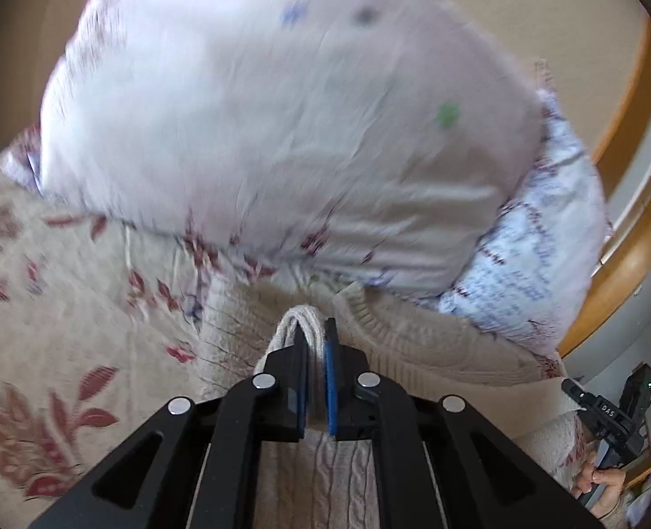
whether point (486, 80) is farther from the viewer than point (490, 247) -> No.
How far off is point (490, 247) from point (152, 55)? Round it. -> Approximately 42 cm.
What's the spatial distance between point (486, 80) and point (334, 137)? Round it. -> Approximately 16 cm.
